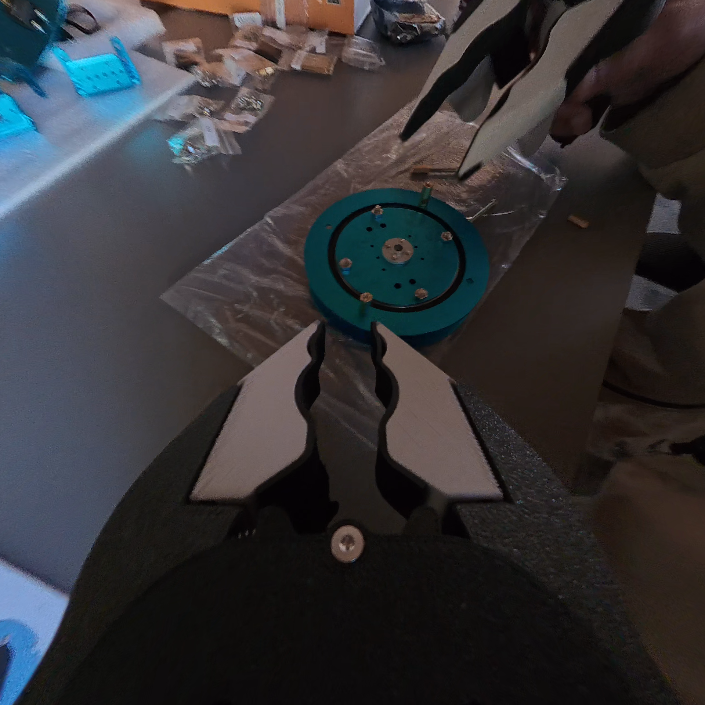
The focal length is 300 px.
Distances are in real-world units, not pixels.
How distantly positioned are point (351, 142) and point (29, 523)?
1.153 feet

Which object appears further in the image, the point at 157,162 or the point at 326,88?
the point at 326,88

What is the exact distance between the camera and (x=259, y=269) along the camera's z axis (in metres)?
0.218

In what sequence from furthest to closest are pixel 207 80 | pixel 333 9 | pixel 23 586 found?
1. pixel 333 9
2. pixel 207 80
3. pixel 23 586

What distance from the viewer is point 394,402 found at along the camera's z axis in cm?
9.4

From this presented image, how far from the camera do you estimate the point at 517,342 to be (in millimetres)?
200

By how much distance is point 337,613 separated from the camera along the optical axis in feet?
0.143

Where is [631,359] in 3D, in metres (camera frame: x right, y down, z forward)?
(0.266, 0.006, 0.282)

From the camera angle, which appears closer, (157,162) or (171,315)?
(171,315)

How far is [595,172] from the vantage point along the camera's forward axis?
0.270m

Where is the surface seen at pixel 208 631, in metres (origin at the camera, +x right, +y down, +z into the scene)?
(-0.020, 0.040, 0.042)

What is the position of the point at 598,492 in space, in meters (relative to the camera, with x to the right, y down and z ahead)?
(0.156, 0.089, 0.188)

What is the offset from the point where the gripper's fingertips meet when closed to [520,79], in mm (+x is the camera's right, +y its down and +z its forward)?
(95, -141, 16)

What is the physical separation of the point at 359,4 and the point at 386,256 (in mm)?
367

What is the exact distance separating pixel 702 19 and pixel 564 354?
0.209 m

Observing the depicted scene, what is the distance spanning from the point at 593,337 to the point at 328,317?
0.596ft

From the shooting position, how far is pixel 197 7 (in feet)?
1.190

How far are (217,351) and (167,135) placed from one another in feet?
0.760

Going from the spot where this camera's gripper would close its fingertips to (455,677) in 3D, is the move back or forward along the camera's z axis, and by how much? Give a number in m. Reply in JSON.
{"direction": "back", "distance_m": 0.114}

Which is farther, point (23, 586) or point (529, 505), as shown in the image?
point (23, 586)

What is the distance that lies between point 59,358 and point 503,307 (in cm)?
29.5

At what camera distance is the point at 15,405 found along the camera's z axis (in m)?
0.175

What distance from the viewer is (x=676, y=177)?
239mm

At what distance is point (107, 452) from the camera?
16.6cm

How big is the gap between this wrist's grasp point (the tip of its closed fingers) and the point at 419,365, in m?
0.058

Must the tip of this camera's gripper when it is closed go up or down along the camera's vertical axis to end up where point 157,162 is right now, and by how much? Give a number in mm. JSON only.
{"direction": "up", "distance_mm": 152}

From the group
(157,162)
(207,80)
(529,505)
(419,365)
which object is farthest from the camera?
(207,80)
